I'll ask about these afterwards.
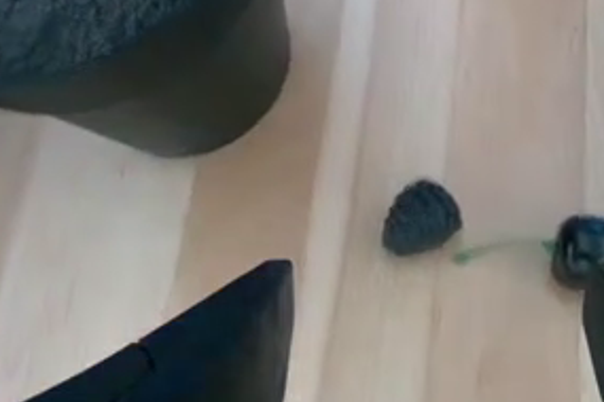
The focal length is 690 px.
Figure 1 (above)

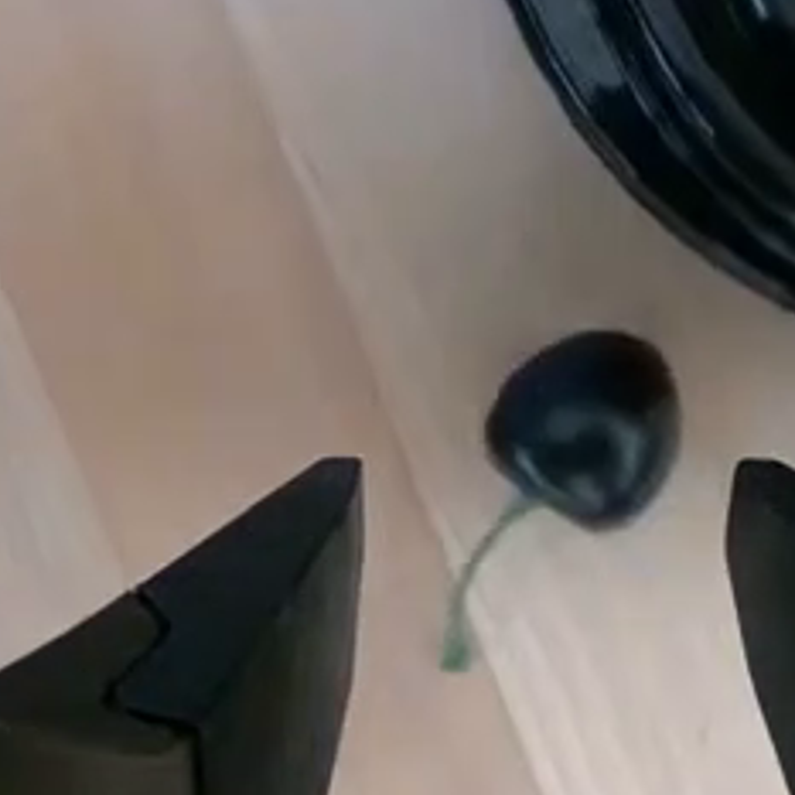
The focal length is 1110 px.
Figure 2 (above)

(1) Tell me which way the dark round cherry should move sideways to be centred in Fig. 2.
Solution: Left
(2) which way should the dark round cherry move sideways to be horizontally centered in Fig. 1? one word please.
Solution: Left
